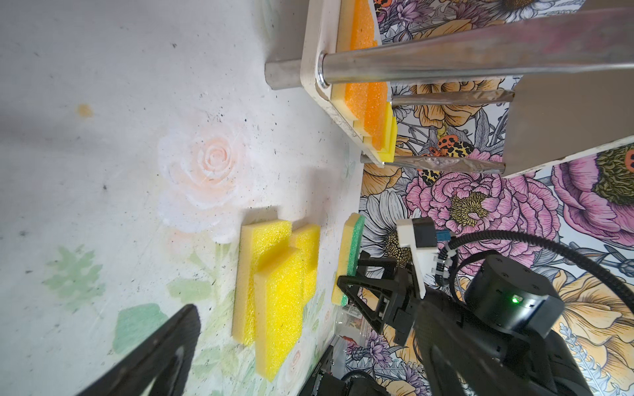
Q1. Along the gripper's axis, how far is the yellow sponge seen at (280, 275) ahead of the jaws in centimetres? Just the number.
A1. 10.6

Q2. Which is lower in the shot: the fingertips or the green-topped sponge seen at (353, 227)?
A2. the fingertips

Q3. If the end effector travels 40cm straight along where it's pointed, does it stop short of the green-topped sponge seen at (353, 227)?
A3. nope

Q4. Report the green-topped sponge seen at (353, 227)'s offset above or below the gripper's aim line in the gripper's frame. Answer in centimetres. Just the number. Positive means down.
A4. 10.8

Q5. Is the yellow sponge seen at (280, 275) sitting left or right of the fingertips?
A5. left

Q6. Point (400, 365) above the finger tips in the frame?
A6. nope

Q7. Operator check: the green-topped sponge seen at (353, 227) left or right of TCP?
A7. right

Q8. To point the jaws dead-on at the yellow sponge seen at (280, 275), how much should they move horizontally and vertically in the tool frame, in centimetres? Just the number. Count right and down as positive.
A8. (-3.1, 8.8)

